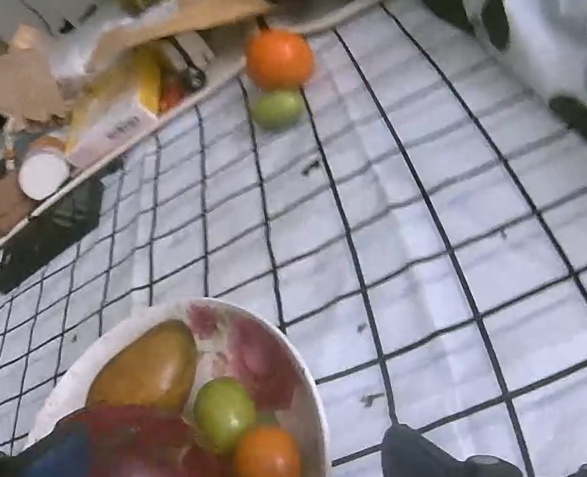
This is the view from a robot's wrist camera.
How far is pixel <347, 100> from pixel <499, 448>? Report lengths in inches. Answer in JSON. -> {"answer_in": 9.8}
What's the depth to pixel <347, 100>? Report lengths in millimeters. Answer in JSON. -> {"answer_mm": 351}
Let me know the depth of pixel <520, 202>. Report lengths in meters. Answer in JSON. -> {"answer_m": 0.235}
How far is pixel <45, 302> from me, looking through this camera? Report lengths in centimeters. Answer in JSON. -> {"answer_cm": 41.2}
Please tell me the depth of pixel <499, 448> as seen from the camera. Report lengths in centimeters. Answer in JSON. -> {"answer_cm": 17.5}
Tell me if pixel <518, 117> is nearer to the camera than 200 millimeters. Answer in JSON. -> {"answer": false}
